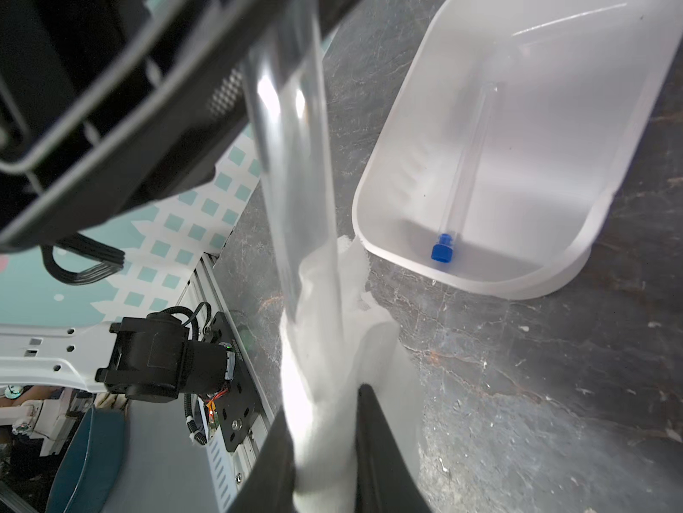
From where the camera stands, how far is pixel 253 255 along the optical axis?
488 mm

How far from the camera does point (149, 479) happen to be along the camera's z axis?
47.8 centimetres

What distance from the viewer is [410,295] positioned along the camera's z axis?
0.872 ft

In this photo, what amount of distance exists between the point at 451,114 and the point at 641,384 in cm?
23.5

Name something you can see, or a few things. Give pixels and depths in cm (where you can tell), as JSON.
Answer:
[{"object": "tray", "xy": [588, 230], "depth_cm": 14.1}, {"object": "white cloth", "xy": [335, 337]}]

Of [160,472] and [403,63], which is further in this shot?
[160,472]

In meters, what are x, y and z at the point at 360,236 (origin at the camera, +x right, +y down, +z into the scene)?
(0.015, -0.016, 0.236)

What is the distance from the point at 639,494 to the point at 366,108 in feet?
1.344

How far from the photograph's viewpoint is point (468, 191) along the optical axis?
0.849 ft

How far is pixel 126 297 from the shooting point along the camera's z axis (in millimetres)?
587

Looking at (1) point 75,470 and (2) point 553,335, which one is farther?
(1) point 75,470

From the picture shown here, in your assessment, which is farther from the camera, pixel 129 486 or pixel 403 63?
pixel 129 486

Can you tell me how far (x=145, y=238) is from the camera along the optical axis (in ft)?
1.858

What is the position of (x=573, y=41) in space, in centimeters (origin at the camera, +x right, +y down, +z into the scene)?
(18.6, -16.1, 23.7)

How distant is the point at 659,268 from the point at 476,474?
156mm

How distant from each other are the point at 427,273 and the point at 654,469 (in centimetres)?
13.5

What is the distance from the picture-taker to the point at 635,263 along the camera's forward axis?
0.177 metres

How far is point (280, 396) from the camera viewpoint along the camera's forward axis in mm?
334
